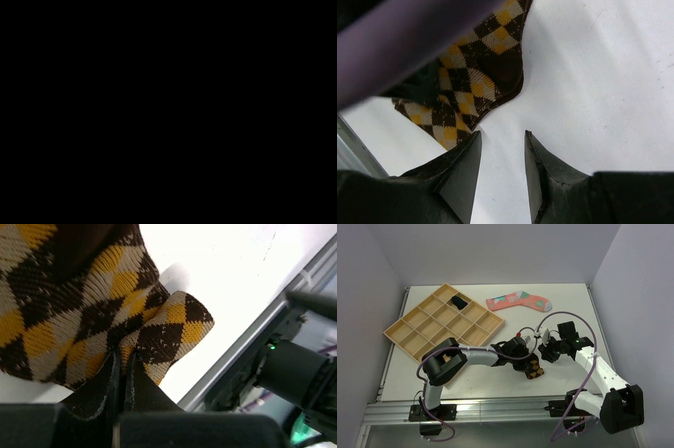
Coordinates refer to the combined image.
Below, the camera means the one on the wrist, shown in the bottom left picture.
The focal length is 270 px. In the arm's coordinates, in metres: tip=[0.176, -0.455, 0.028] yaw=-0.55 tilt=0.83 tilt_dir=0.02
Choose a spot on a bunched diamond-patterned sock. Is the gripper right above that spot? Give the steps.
Bunched diamond-patterned sock: at (22, 283)
Going straight down, the gripper lands at: (109, 346)
Gap right in the picture: about -0.047 m
Gap up in the picture: about 0.052 m
Picture right, in the arm's axes = (cos(yaw), sin(yaw)) = (cos(-0.55), sin(-0.55)) = (0.853, -0.523)
Picture up, in the arm's axes = (-sin(yaw), cos(yaw)) = (0.523, 0.853)
Move = gap right * picture right + gap up * picture up = -0.047 * (0.853, -0.523) + 0.052 * (0.523, 0.853) = (-0.013, 0.069) m
Goal = tip + move = (0.176, -0.455) + (-0.013, 0.069) = (0.163, -0.386) m
Distance to move = sqrt((-0.013)^2 + 0.069^2) = 0.070 m
Lined up (within 0.02 m)? 0.070 >= 0.02, so no
